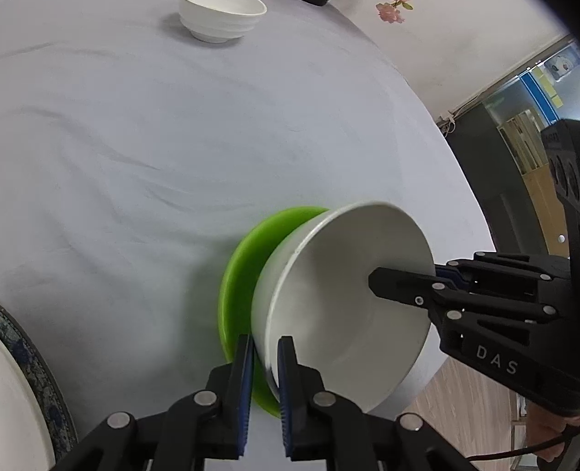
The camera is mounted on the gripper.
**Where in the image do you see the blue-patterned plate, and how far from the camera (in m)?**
(29,356), 0.09 m

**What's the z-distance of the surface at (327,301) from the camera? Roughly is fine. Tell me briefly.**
Estimated at 0.18 m.

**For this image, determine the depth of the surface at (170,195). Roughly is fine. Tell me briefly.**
About 0.17 m from the camera.

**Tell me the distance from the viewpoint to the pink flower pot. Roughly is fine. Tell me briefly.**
I can't spot any pink flower pot.

